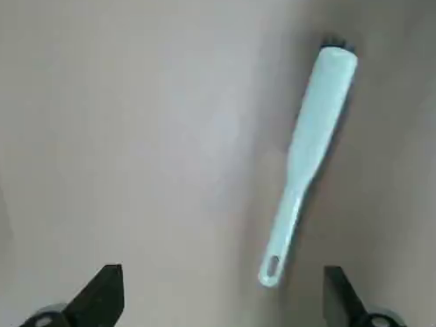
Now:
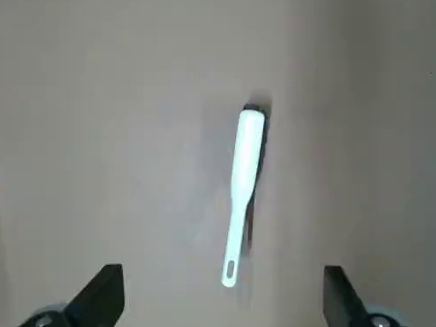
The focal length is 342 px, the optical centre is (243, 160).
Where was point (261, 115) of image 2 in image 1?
[350, 56]
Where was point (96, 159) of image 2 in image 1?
[107, 91]
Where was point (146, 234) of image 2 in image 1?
[167, 195]
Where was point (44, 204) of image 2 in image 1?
[43, 142]
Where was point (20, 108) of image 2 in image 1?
[5, 8]
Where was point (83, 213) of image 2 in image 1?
[91, 159]
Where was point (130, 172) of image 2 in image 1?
[150, 114]
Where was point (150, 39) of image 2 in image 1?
out of view
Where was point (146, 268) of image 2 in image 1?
[166, 234]
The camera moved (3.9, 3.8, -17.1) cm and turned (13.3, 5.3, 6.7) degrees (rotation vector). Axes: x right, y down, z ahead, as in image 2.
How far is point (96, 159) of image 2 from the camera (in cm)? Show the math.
Same point in image 1: (107, 91)
Lens distortion: small
Without the rotation = (107, 91) rotated by (-13.3, -5.3, -6.7) degrees = (68, 189)
Disparity in y = 189 - 159 = 30 px
Pixels from centre = 189 - 160 = 29 px
Depth = (focal length * move down - pixels from centre * move ahead) / disparity = (342 * 3.8 - 29 * (-17.1)) / 30 = (1299.6 - (-495.9)) / 30 = 1795.5 / 30 = 59.9 cm
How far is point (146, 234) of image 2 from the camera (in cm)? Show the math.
Same point in image 1: (167, 195)
Lens distortion: small
Without the rotation = (167, 195) rotated by (-13.3, -5.3, -6.7) degrees = (137, 292)
Disparity in y = 292 - 234 = 58 px
Pixels from centre = 292 - 160 = 132 px
Depth = (focal length * move down - pixels from centre * move ahead) / disparity = (342 * 3.8 - 132 * (-17.1)) / 58 = (1299.6 - (-2257.2)) / 58 = 3556.8 / 58 = 61.3 cm
